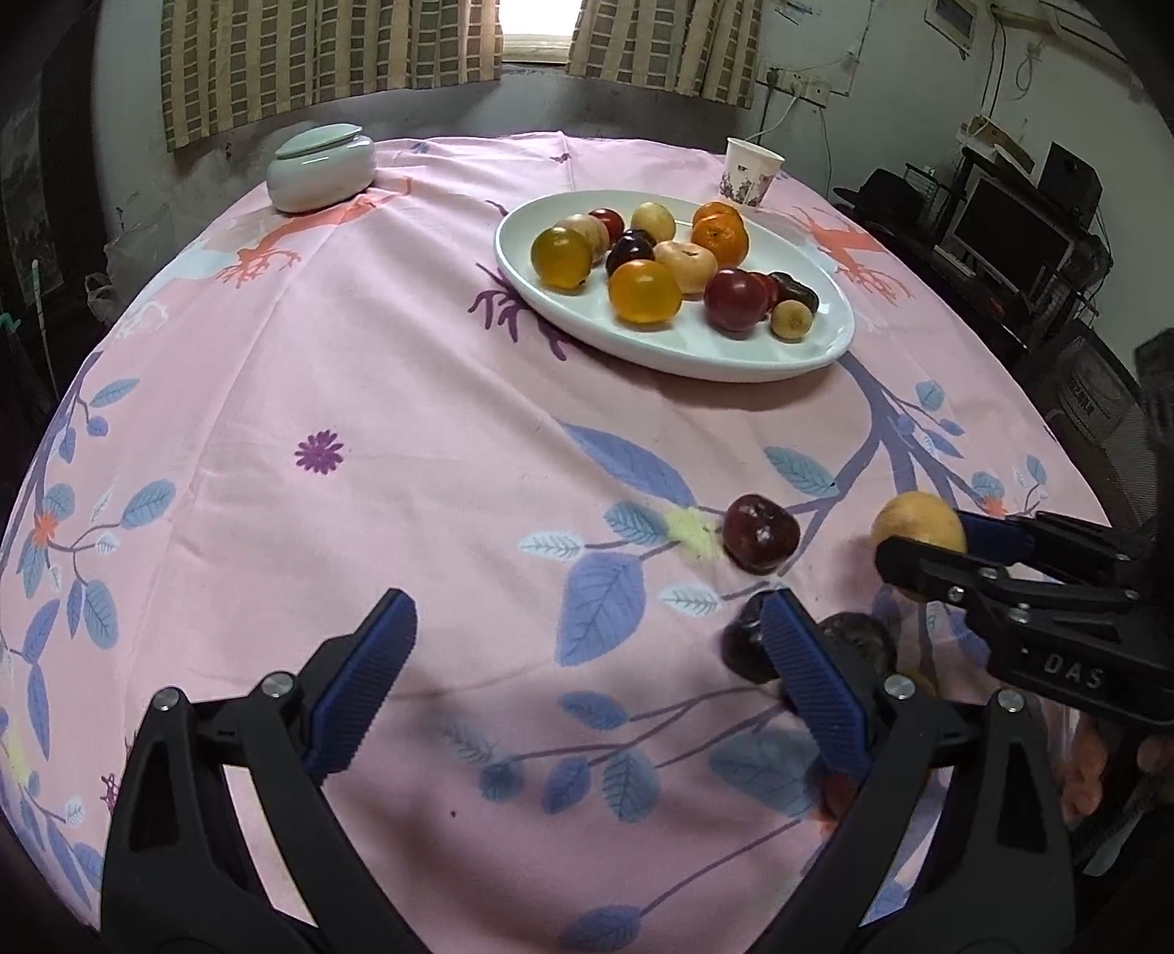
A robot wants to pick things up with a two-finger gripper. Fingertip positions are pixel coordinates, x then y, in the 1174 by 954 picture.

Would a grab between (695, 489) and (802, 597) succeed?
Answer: Yes

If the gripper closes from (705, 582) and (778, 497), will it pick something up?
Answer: Yes

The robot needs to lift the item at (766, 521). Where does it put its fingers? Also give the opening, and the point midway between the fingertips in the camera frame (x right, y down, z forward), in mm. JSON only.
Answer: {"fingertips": [[701, 579], [789, 504]], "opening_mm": 61, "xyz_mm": [68, 30, 177]}

